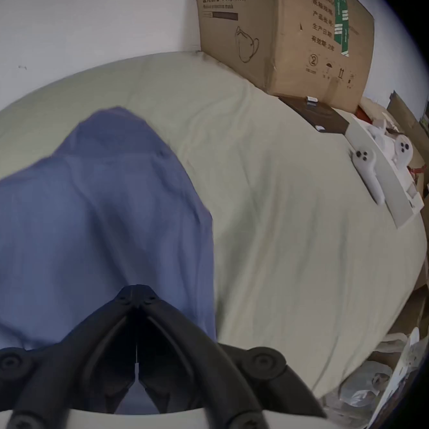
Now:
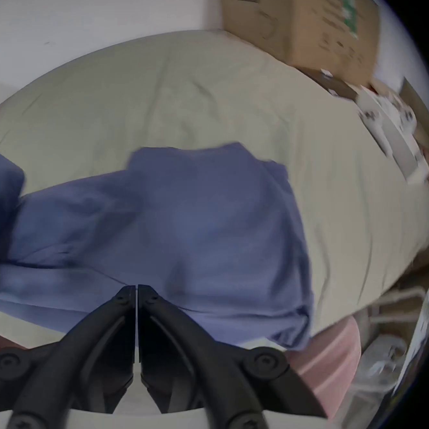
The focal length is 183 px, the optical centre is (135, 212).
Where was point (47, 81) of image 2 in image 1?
[18, 110]
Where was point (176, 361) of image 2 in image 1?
on the gripper
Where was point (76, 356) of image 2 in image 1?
on the gripper
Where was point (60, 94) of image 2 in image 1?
[23, 134]
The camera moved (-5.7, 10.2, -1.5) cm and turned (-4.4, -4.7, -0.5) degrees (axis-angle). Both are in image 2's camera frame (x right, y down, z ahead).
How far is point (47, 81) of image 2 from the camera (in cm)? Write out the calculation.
Same point in image 1: (18, 110)
Lens distortion: too large to triangulate
Depth by eye ≈ 64.1 cm
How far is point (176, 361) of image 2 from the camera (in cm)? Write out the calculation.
Same point in image 1: it moves with the camera, so can't triangulate
Depth by eye ≈ 5.4 cm
